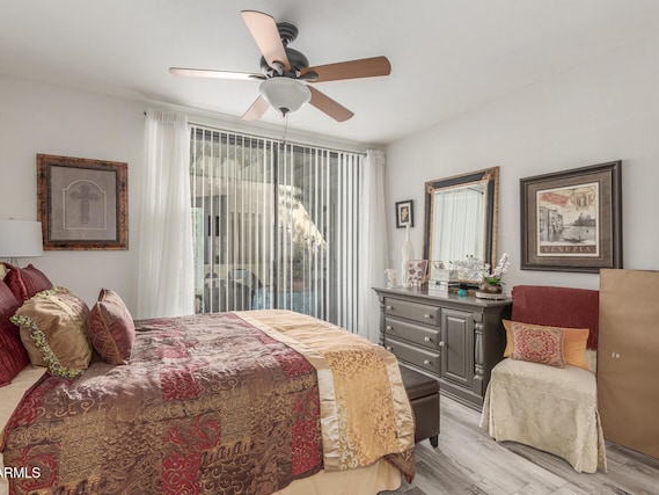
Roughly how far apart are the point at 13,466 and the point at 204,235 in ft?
8.44

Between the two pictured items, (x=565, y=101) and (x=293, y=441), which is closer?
(x=293, y=441)

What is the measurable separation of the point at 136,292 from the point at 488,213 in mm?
3406

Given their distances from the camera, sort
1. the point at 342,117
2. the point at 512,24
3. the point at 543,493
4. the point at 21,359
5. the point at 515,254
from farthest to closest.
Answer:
the point at 515,254
the point at 342,117
the point at 512,24
the point at 543,493
the point at 21,359

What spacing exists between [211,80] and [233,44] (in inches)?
24.2

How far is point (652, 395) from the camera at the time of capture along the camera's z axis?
2.22 meters

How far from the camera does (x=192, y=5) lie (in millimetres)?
2069

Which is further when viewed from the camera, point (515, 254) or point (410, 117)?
point (410, 117)

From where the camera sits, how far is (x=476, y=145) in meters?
3.57

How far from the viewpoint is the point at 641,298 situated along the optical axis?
2292 millimetres

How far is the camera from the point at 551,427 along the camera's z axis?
2.22m

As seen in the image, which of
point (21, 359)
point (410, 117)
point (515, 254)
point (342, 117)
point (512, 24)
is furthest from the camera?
point (410, 117)

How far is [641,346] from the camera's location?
7.48 feet

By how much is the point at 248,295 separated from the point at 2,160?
7.75 ft

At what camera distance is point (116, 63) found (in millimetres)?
2701

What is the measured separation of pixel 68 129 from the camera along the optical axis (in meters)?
3.14

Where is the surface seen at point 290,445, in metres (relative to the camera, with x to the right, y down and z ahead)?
(-0.18, 0.90, 1.64)

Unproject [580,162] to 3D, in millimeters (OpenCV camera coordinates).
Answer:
(1921, -646, 2757)

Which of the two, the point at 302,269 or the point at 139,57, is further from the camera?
the point at 302,269

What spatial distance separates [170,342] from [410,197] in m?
3.20

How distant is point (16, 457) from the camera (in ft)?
4.05

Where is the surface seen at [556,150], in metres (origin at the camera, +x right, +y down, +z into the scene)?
(1.84, -0.79, 2.92)

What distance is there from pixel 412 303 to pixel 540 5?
2.45 metres
